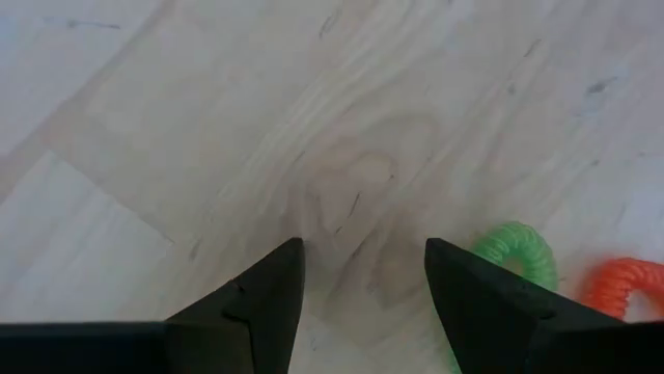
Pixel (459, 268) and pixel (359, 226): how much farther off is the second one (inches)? 0.9 inches, approximately.
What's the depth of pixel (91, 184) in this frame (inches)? About 3.8 inches from the camera.
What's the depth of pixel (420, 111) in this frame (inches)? Looks like 4.1 inches.
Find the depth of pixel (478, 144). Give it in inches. Somewhere near 4.2 inches.
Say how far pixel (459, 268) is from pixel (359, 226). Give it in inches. It comes to 1.3 inches.
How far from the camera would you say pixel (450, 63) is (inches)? It's roughly 4.1 inches from the lens.
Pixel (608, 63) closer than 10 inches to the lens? yes
